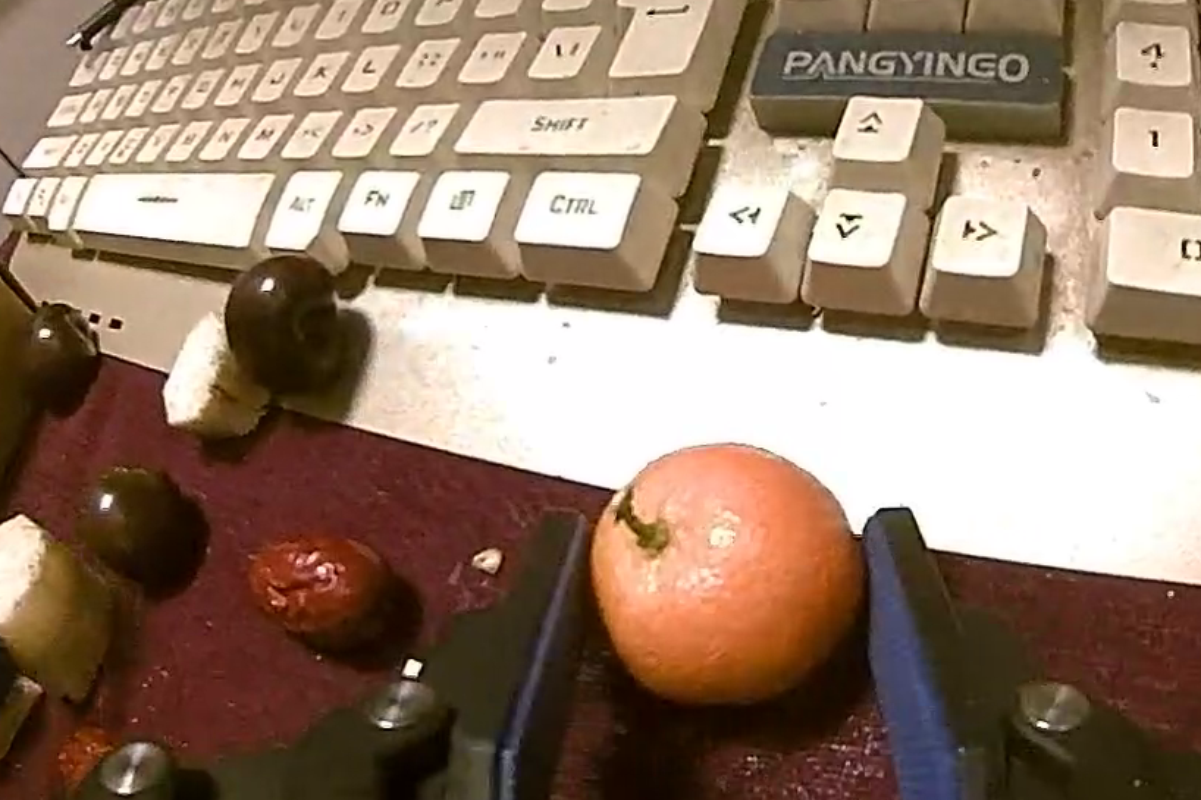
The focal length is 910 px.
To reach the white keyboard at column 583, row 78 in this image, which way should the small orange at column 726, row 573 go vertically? up
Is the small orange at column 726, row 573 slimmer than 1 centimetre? no
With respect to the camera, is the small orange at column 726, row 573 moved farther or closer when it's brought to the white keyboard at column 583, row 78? farther
